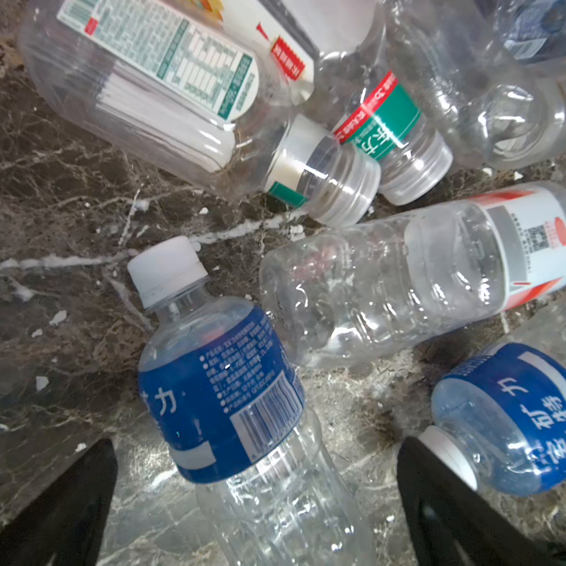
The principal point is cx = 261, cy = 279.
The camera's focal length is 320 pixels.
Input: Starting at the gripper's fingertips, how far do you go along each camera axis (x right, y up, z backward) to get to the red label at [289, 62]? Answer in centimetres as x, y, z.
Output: [1.8, 14.4, -5.6]
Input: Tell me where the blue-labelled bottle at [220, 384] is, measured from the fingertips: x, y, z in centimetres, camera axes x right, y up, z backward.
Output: [-1.1, 1.3, -2.3]
